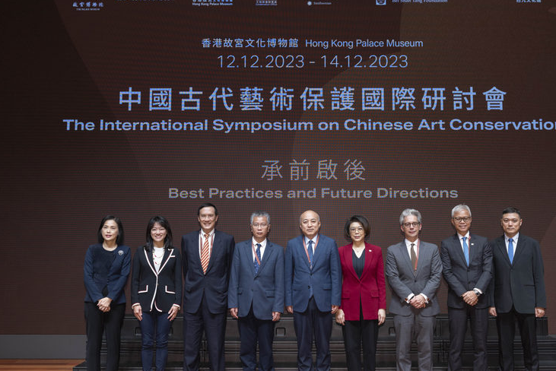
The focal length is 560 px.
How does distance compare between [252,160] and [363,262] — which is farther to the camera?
[252,160]

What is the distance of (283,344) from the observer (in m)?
4.29

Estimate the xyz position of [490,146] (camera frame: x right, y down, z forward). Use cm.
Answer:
(194, -36, 505)

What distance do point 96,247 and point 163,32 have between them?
7.30 feet

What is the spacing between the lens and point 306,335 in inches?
152

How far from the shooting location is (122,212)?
5.21 meters

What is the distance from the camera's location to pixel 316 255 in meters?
3.86

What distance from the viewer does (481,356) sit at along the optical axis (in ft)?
12.8

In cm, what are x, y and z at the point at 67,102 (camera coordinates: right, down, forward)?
(-195, -77, 528)

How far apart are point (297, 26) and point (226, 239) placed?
2.25 metres

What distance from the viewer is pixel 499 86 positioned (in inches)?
199

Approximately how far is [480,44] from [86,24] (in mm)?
3664

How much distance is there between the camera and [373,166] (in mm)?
5067

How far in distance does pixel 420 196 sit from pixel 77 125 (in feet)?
10.6

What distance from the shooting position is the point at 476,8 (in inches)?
201

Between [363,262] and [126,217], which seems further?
[126,217]

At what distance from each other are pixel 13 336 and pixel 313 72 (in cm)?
365

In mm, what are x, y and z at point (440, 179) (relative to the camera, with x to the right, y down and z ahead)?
(1478, -52, 5051)

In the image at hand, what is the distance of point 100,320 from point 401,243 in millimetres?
2184

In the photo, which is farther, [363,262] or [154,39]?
[154,39]

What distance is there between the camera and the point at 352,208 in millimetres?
5053
